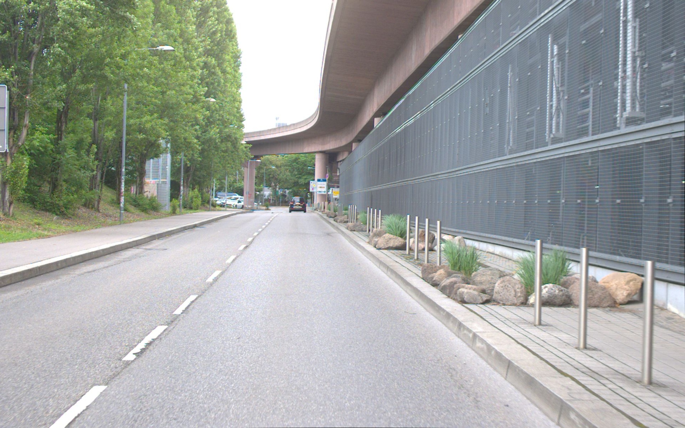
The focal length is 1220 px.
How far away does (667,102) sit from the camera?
52.2 ft

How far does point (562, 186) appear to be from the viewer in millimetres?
22410

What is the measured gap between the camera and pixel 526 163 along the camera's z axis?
2617 centimetres

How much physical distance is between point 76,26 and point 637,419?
3545cm

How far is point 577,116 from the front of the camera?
2119 cm

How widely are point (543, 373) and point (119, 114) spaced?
52.7m

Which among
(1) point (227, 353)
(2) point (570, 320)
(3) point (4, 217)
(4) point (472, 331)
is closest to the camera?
(1) point (227, 353)

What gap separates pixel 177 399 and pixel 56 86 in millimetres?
37052

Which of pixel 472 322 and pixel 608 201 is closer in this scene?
pixel 472 322

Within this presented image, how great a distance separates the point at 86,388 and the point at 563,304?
7.15 metres

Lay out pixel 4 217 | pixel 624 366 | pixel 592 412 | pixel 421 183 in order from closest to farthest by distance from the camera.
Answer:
1. pixel 592 412
2. pixel 624 366
3. pixel 4 217
4. pixel 421 183

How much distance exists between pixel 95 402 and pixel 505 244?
20.4m

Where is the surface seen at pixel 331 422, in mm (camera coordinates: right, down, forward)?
(-60, 1468, 8469)

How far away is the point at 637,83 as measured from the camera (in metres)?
17.3

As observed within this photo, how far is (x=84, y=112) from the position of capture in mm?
52600

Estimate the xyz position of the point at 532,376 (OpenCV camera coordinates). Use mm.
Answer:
(1510, 1308, 9618)

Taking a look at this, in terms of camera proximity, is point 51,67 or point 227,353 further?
point 51,67

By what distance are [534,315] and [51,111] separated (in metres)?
33.9

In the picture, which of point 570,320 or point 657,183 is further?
point 657,183

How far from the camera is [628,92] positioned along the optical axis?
1780cm

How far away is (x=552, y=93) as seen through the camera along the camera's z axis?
2359cm

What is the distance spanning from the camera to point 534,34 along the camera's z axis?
25636 mm

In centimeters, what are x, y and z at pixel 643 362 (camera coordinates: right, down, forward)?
(260, 130, 1049)
